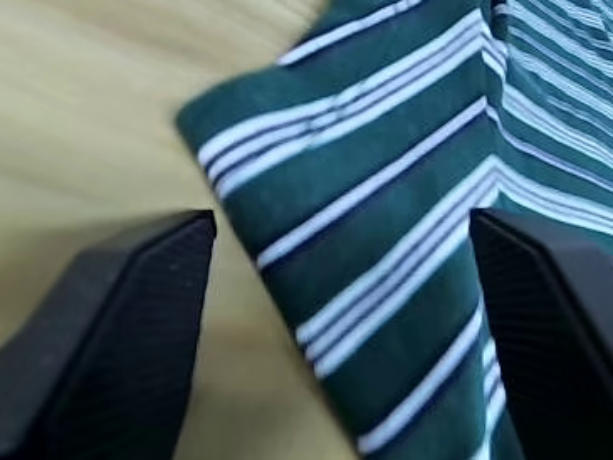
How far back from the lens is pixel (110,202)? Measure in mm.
roughly 96 millimeters

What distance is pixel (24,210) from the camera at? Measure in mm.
roughly 88 millimeters

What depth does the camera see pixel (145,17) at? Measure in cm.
roughly 11.4 centimeters

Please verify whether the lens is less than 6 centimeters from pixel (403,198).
no

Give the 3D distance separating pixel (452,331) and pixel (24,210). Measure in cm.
roughly 9.7 centimeters

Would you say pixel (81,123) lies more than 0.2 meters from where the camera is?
no

